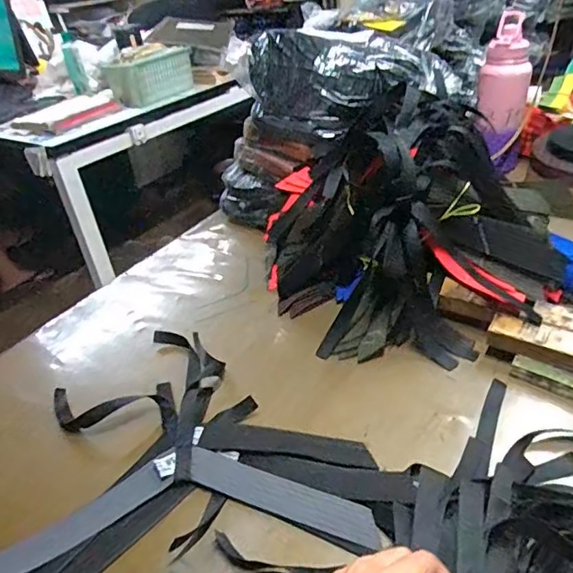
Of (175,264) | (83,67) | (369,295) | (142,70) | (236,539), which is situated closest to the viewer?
(236,539)

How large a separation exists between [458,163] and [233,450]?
1.371 feet

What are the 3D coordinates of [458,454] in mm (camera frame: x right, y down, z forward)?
(162, 158, 480)

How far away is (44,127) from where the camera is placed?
4.938 feet

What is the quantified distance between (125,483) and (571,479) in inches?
15.88

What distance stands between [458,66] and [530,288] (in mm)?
672

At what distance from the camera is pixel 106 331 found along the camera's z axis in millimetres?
722

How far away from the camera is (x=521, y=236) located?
2.024 feet

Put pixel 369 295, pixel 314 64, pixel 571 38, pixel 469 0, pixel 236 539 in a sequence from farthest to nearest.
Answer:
1. pixel 571 38
2. pixel 469 0
3. pixel 314 64
4. pixel 369 295
5. pixel 236 539

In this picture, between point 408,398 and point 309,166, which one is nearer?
point 408,398

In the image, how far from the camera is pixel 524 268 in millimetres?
613

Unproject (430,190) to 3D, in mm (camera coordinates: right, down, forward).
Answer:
(169, -113, 599)

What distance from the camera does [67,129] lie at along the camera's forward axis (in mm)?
1466

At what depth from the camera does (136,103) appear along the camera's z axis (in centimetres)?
160.2

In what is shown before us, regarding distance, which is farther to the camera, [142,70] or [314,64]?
[142,70]

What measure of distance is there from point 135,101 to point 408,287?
1.312m

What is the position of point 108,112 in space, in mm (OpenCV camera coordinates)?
(-543, -530, 1557)

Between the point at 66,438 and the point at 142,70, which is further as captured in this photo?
the point at 142,70

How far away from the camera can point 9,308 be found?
240.2 centimetres

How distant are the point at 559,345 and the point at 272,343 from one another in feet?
1.079

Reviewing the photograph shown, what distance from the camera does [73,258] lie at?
7.843 ft

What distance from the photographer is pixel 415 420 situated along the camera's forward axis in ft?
1.716

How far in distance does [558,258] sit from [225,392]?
0.427m
